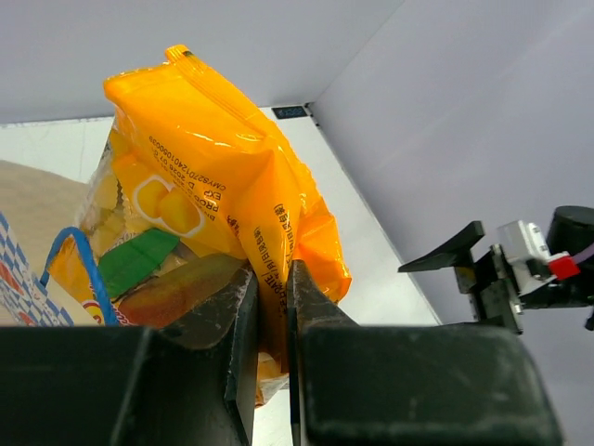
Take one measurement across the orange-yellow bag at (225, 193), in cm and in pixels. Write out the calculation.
Real size ≈ 5.6 cm
Edges: (182, 241), (280, 132)
Size in pixels = √((280 - 182)² + (241 - 132)²) = 147 px
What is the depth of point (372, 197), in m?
0.92
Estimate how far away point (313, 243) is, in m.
0.15
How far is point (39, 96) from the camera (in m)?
0.50
